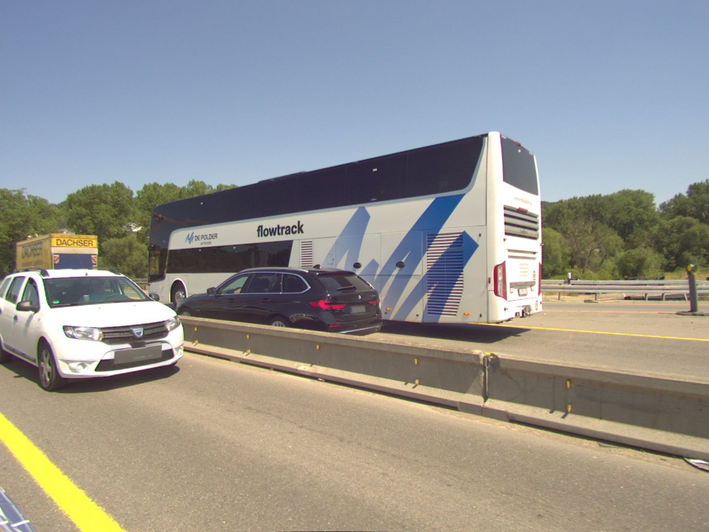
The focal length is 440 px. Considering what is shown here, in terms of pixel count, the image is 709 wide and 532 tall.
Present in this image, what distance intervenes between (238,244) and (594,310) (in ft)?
38.7

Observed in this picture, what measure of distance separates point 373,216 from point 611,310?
1010 cm

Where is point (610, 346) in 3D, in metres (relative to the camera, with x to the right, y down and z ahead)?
(4.46, 1.36, 7.92)

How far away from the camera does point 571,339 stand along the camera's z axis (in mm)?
8724

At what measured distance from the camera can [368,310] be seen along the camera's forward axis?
23.8 feet

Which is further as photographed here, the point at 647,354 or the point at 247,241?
the point at 247,241

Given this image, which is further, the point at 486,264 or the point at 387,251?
the point at 387,251

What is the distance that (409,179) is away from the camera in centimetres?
949

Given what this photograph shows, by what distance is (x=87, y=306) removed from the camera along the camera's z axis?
22.3ft

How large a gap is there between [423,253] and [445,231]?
0.66 meters

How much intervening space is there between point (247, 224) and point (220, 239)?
141cm

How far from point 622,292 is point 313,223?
50.8 feet

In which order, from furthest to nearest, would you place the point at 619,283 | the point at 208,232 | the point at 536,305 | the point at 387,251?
the point at 619,283
the point at 208,232
the point at 387,251
the point at 536,305

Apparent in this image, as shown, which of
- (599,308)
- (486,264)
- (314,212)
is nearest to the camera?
(486,264)

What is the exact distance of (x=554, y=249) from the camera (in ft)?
32.4

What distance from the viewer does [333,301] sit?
696 cm

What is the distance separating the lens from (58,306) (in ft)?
21.7

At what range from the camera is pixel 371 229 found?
10.0m

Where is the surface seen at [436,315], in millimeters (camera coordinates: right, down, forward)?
(1657, 980, 9008)

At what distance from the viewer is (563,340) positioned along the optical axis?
28.6ft

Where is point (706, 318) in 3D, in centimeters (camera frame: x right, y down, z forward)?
(958, 139, 1249)

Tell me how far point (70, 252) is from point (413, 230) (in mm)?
24161
